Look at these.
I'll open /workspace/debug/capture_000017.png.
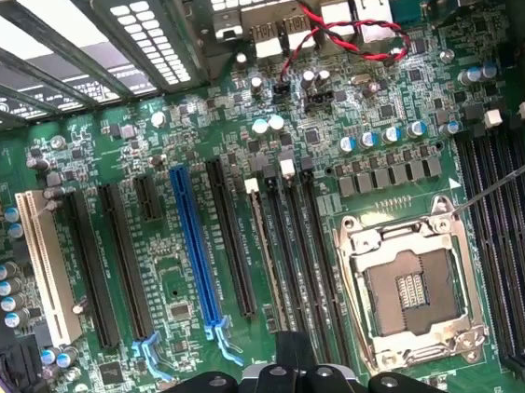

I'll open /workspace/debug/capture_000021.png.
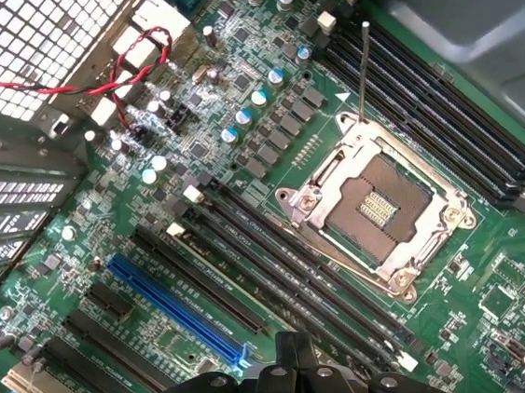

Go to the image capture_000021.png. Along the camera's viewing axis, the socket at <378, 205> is 212 mm out.
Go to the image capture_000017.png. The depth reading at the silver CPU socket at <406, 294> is 214 mm.
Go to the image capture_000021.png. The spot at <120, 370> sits 211 mm from the camera.
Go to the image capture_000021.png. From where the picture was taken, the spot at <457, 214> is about 207 mm away.
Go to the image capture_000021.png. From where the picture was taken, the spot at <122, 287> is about 211 mm away.
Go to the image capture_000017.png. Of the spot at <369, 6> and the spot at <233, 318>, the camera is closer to the spot at <369, 6>.
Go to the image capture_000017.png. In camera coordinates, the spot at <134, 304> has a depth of 206 mm.
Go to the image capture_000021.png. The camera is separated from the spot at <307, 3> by 211 mm.
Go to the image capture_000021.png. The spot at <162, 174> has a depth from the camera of 211 mm.
